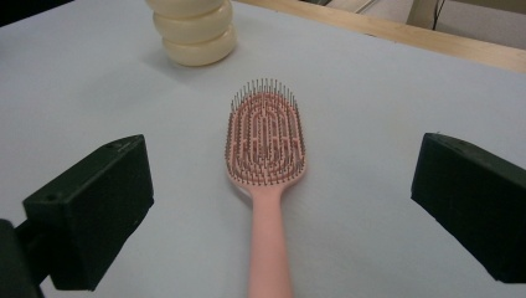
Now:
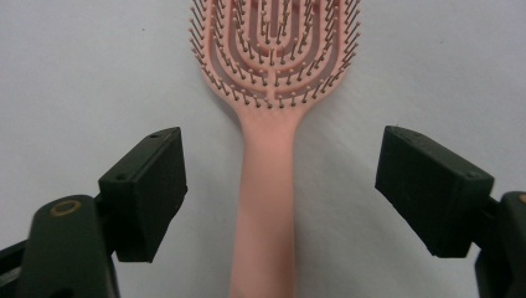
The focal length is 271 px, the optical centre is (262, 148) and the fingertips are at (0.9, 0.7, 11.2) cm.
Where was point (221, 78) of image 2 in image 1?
[240, 176]
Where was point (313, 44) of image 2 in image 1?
[285, 159]
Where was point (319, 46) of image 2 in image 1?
[289, 160]
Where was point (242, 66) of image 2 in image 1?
[249, 170]
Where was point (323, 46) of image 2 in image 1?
[290, 159]
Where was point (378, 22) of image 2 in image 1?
[319, 152]
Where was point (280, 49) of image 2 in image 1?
[269, 162]
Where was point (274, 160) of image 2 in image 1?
[270, 209]
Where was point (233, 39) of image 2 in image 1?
[245, 159]
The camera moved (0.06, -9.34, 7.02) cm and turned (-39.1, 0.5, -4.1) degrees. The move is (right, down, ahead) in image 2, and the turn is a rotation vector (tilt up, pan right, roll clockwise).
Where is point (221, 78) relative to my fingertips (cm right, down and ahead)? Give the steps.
Same point in image 1: (240, 176)
Lens distortion: small
Without the rotation = (240, 176) rotated by (39.1, -0.5, 4.1) degrees = (239, -32)
Shift in y = -32 − 78 = -110 px
Pixels from centre = -32 − 148 = -180 px
Depth = (focal length × move down − pixels from centre × move ahead) ÷ shift = (271 × (-9.34) − (-180) × 7.02) ÷ (-110) = (-2531.14 − (-1263.6)) ÷ (-110) = -1267.54 ÷ (-110) = 11.5 cm
Right of the camera = (x − centre x) × depth ÷ focal length = (221 − 262) × 11.5 ÷ 271 = -1.7 cm
Down from the camera = (y − centre y) × depth ÷ focal length = (78 − 148) × 11.5 ÷ 271 = -3.0 cm
From the fingertips = (right, down, depth) − fingertips = (-1.7, -3.0, 11.5) − (0.9, 0.7, 11.2) = (-2.6, -3.7, 0.3) cm
Between the fingers? no
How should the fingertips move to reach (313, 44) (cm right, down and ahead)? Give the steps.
Same point in image 1: (285, 159)
Lens distortion: small
Without the rotation = (285, 159) rotated by (39.1, -0.5, 4.1) degrees = (295, -52)
Shift in y = -52 − 44 = -96 px
Pixels from centre = -52 − 148 = -200 px
Depth = (focal length × move down − pixels from centre × move ahead) ÷ shift = (271 × (-9.34) − (-200) × 7.02) ÷ (-96) = (-2531.14 − (-1404)) ÷ (-96) = -1127.14 ÷ (-96) = 11.7 cm
Right of the camera = (x − centre x) × depth ÷ focal length = (313 − 262) × 11.7 ÷ 271 = 2.2 cm
Down from the camera = (y − centre y) × depth ÷ focal length = (44 − 148) × 11.7 ÷ 271 = -4.5 cm
From the fingertips = (right, down, depth) − fingertips = (2.2, -4.5, 11.7) − (0.9, 0.7, 11.2) = (1.3, -5.2, 0.5) cm
Between the fingers? no
